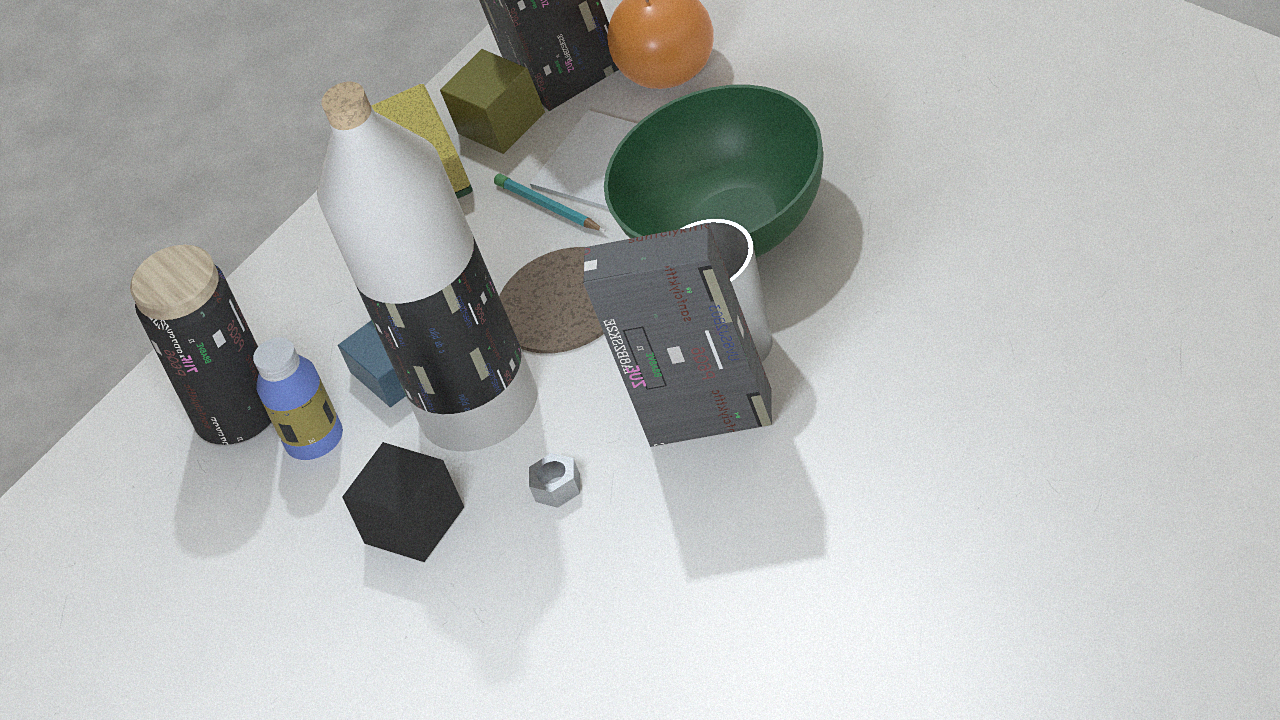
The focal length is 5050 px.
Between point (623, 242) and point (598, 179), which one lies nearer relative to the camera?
point (623, 242)

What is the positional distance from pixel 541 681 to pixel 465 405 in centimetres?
23.3

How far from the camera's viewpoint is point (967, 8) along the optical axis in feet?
12.225

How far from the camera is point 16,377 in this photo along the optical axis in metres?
4.799

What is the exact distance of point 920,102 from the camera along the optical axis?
3.672 metres

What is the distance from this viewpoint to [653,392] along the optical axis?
3.469m

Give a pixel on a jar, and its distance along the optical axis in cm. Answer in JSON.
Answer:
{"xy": [201, 342], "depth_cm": 354.4}

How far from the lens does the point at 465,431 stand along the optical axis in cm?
354.1

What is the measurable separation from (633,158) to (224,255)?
125.3cm

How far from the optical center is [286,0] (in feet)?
16.630

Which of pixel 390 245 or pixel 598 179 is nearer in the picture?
pixel 390 245

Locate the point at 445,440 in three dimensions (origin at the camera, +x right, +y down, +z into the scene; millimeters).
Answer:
(-137, 57, 3555)

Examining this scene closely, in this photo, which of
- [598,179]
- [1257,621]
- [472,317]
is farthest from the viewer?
[598,179]

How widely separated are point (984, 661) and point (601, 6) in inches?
27.07

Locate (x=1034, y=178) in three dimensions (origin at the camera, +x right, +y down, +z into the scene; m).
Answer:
(0.280, -0.129, 3.587)

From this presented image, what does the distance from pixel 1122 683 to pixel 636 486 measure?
41.1 cm

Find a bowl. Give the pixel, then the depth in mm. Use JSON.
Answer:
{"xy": [718, 165], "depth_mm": 3667}

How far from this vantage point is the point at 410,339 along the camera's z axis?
11.404 feet

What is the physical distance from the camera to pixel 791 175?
3.638 m
